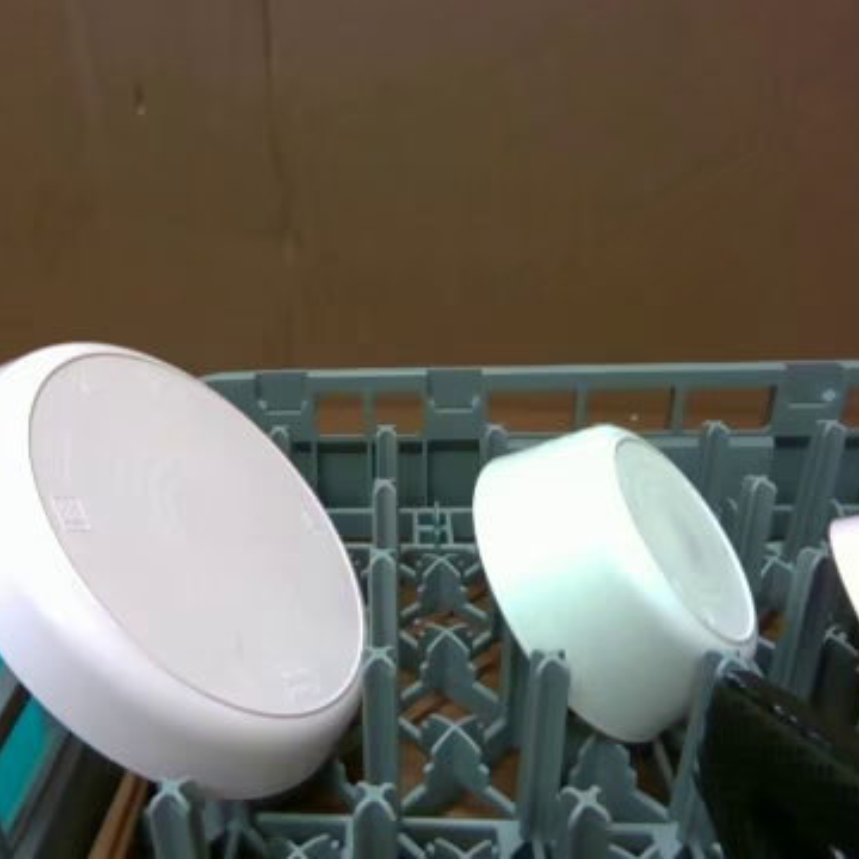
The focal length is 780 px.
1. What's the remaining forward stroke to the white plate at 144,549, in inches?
about 5 inches
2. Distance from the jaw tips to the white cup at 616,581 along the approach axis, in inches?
about 5 inches
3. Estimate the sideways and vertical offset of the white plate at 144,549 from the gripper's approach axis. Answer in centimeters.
left: 6 centimeters, down: 6 centimeters
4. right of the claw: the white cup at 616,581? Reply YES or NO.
YES
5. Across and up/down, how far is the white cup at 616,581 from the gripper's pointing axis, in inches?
right: 3 inches, down: 3 inches
